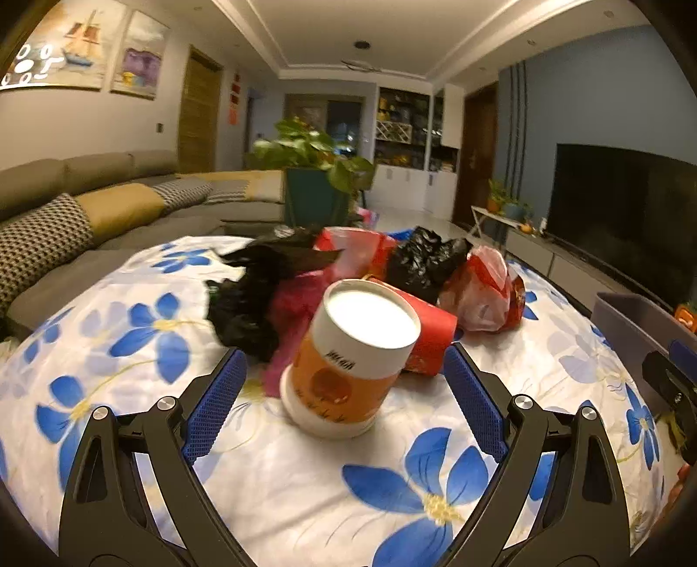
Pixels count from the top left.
Prompt: Which is closer to where the photo was taken from, the flowered tablecloth at pixel (304, 475) or the potted plant at pixel (314, 183)?
Response: the flowered tablecloth

Prompt: Between the red paper cup at pixel (429, 338) and pixel (496, 217), what's the distance in cm? A rough figure will do.
Response: 272cm

Prompt: Give me the range from the camera to the red paper cup at pixel (429, 338). In cm, please. A rough figure will do.
Response: 18cm

Prompt: How far is the orange-and-white paper canister at pixel (350, 362) from where the picture was taken in cm? A rough figure will do.
Response: 12cm

Prompt: Compute the depth of pixel (389, 77) in camera coordinates. In cm, please. A rough figure will do.
Response: 390cm

Prompt: From the camera's point of view, is pixel (496, 217) or pixel (322, 306) farther away?
Response: pixel (496, 217)

